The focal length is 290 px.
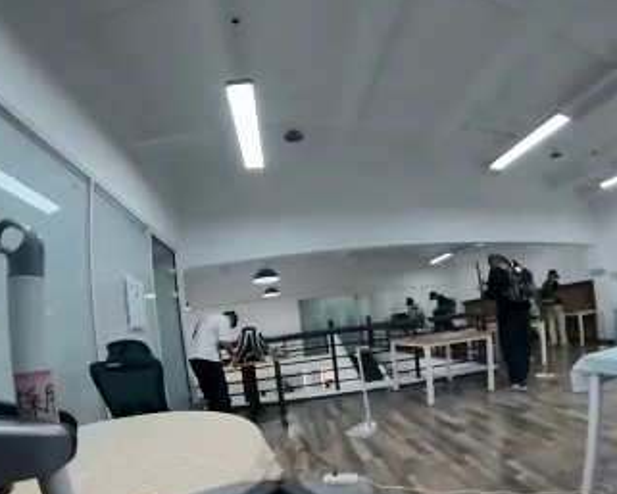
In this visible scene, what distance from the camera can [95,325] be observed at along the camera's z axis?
64.69 inches

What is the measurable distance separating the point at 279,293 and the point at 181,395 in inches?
95.08

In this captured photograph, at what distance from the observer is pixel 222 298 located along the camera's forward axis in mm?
4849

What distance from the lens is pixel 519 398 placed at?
2475 mm

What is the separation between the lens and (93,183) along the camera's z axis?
1.96 meters

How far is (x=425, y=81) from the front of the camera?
3223 millimetres

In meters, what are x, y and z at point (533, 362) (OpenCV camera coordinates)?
(3.813, 1.643, 3.947)

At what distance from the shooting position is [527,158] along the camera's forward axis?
4.36 m

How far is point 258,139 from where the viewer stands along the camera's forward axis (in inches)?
106.64

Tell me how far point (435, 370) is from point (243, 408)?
3.01m

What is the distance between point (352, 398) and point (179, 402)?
7.444 feet

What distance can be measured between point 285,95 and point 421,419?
371.7 cm

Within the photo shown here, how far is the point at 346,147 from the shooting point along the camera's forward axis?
14.278ft

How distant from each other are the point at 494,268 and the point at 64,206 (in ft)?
13.74

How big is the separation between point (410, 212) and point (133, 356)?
161.08 inches

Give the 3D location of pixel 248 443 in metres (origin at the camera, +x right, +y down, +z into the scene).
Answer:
(-0.156, 0.513, 0.634)

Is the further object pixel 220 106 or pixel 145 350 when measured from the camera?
pixel 220 106

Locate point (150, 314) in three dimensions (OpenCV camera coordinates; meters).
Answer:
(-1.564, 0.600, 2.571)

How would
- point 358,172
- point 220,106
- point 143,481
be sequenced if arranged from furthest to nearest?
point 358,172, point 220,106, point 143,481

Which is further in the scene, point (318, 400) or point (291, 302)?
point (291, 302)

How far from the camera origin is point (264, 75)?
298.4cm

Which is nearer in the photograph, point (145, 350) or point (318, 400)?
point (145, 350)

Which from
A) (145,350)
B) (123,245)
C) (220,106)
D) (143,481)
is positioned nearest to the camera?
(143,481)
